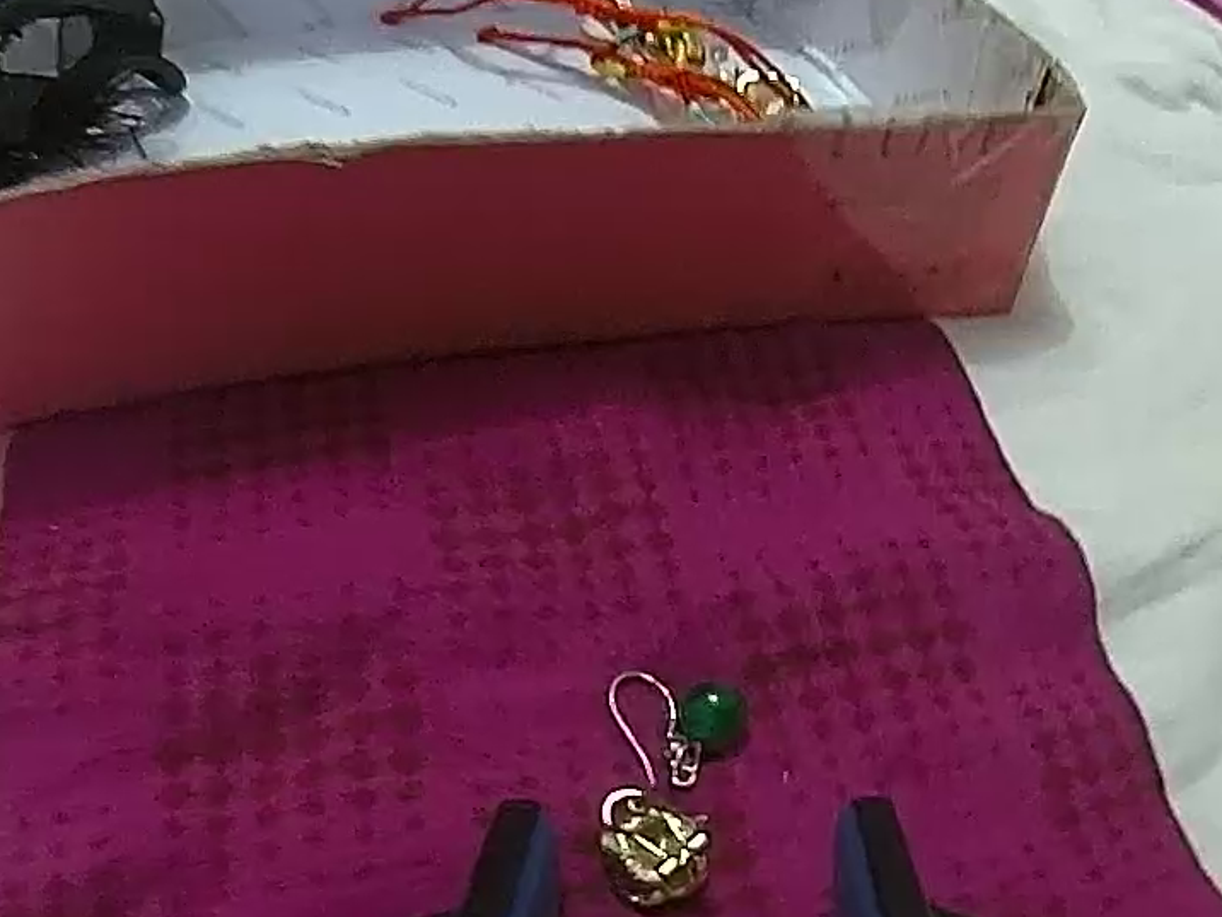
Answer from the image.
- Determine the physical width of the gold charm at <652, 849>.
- 13 millimeters
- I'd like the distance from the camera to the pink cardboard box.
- 136 millimeters
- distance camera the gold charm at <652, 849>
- 126 millimeters
